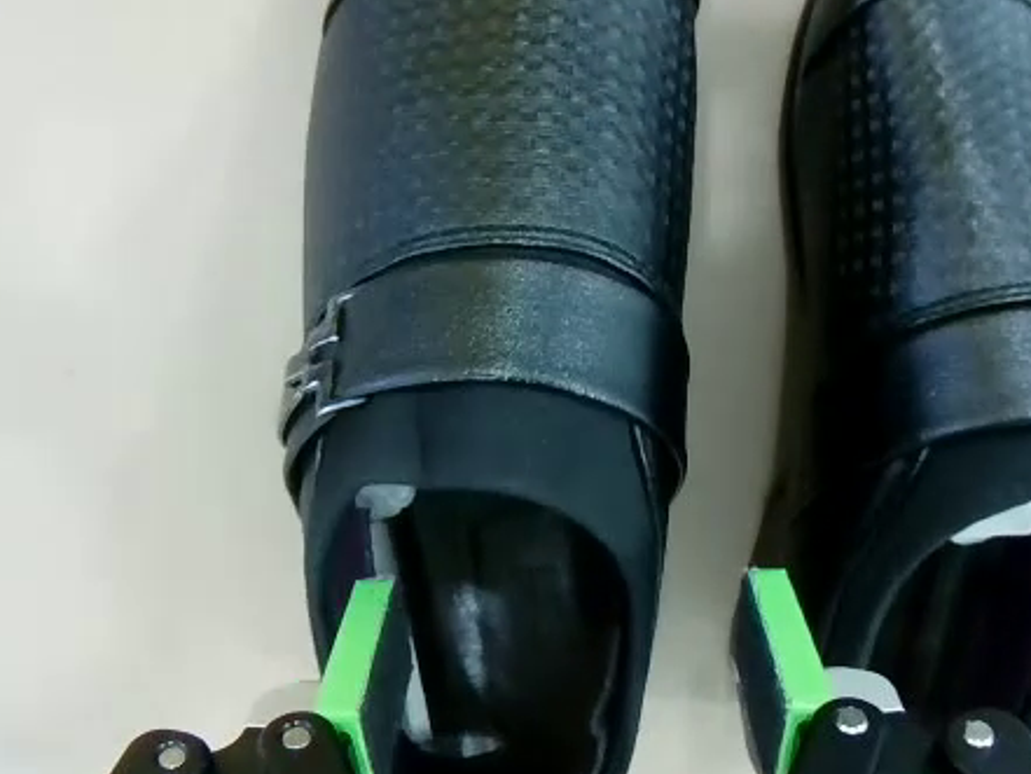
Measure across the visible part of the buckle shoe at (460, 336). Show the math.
Actual size: about 6.9 cm
Edge pixels: (305, 332), (685, 342)
Size in pixels = sqrt((685 - 305)^2 + (342 - 332)^2) = 380 px
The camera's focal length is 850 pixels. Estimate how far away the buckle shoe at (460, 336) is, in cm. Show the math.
Depth = focal length * actual size / size in pixels = 850 * 6.9 / 380 = 15.4 cm
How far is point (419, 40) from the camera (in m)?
0.16
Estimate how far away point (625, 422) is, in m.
0.13
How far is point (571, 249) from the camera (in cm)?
13.8
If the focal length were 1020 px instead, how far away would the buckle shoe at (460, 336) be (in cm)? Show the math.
Depth = focal length * actual size / size in pixels = 1020 * 6.9 / 380 = 18.5 cm
